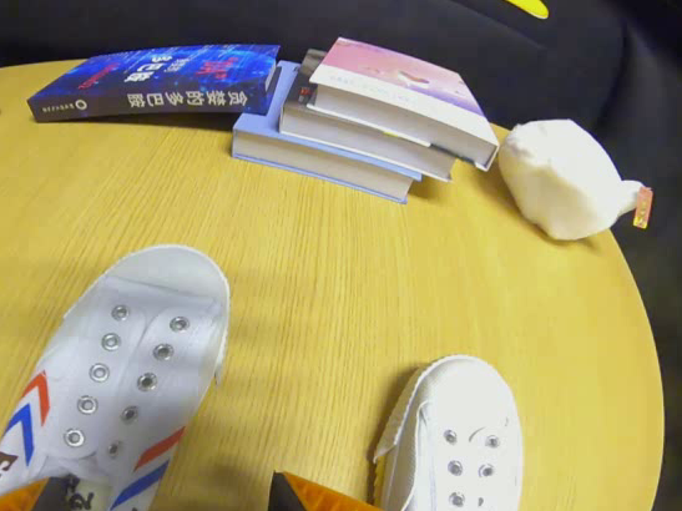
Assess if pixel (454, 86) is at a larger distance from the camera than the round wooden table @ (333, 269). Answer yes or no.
Yes.
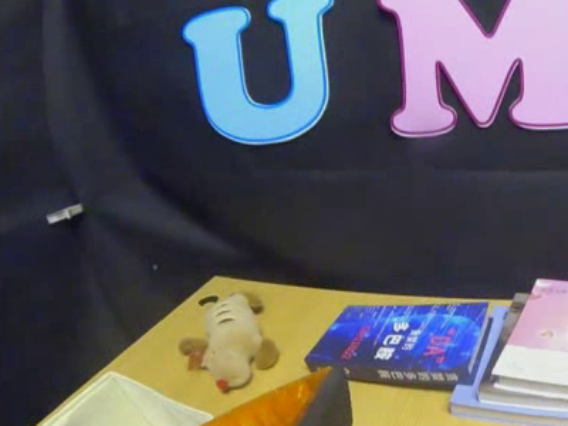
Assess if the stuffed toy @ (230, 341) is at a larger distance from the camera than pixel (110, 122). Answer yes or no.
No.
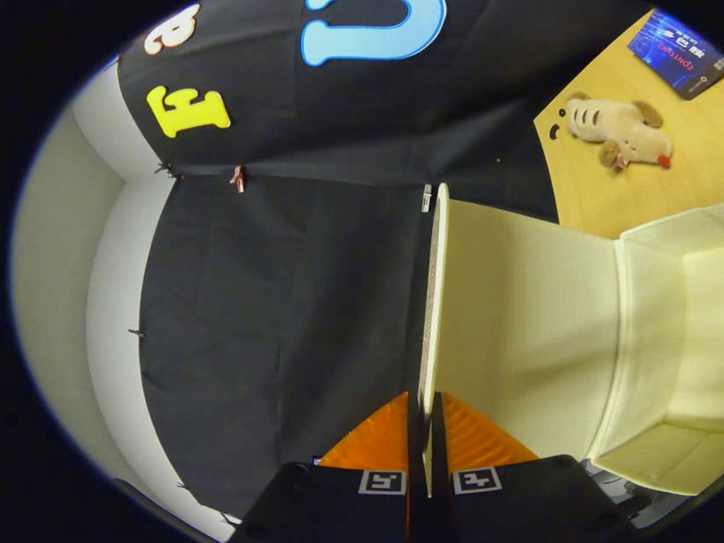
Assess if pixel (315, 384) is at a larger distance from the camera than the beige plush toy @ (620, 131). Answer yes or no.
Yes.
